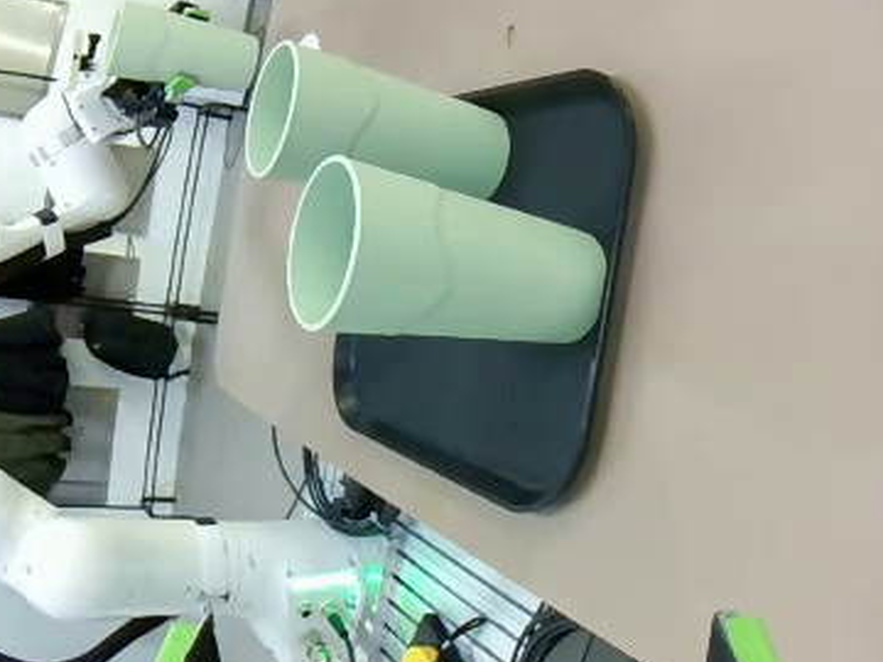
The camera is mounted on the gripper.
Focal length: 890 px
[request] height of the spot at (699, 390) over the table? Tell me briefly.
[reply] The spot at (699, 390) is 0.0 centimetres above the table.
